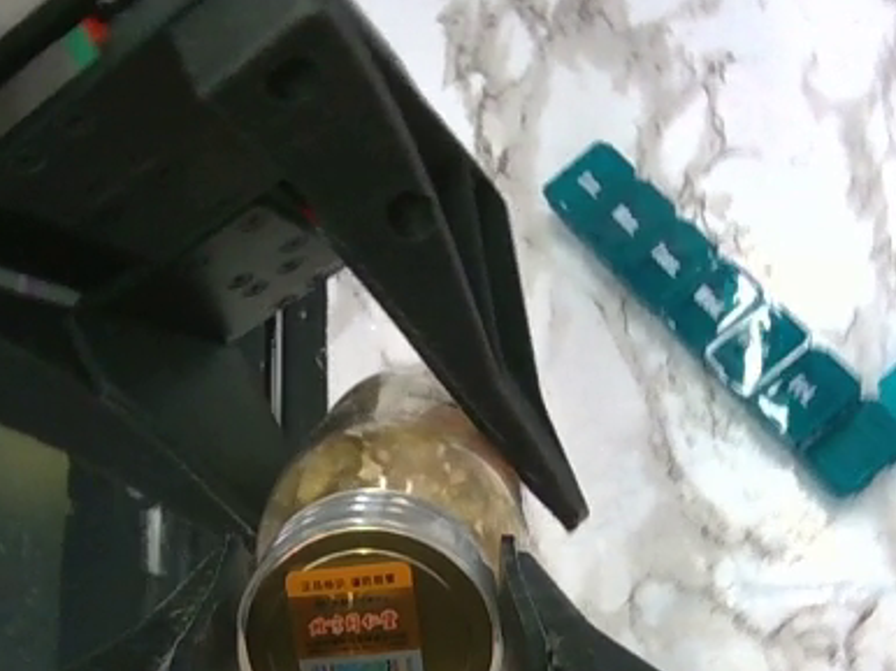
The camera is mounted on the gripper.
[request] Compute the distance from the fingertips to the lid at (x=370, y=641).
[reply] About 0.6 in straight-line.
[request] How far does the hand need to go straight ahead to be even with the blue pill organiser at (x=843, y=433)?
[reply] 6.6 in from the fingertips.
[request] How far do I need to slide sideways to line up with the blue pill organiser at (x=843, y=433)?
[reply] Maybe 7.3 in to the right.
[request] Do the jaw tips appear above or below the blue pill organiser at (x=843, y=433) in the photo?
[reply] The jaw tips appear below the blue pill organiser at (x=843, y=433) in the photo.
